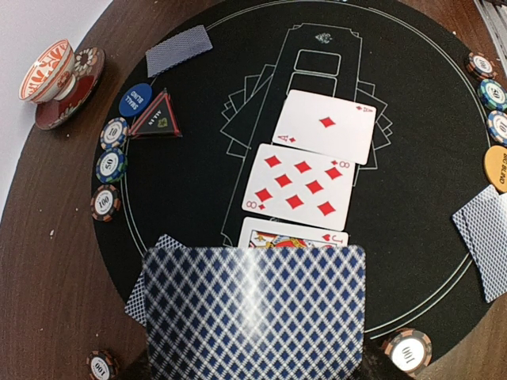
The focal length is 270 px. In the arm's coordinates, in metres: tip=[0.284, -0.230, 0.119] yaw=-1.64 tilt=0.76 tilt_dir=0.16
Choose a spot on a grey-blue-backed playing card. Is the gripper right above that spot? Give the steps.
Grey-blue-backed playing card: pixel (253, 313)
Spot straight below the gripper: (263, 336)
Offset right in the image ~ 0.005 m, after correcting for the viewing angle (in raw pixels, the point is left of the landing spot)
Offset up in the image ~ 0.013 m
Image right, in the arm's axes = (cos(yaw), sin(yaw)) = (cos(-1.64), sin(-1.64)) = (-0.069, -0.998)
Image up, in the arm's axes = (-sin(yaw), cos(yaw)) = (0.998, -0.069)
Move = offset right * image right + offset up * image up = 0.005 * (-0.069, -0.998) + 0.013 * (0.998, -0.069) = (0.013, -0.006) m
Goal = tip + move = (0.284, -0.230) + (0.013, -0.006) = (0.297, -0.236) m
Length of the move = sqrt(0.013**2 + (-0.006)**2) = 0.014 m
Lined up (within 0.02 m)? 0.014 < 0.02, so yes
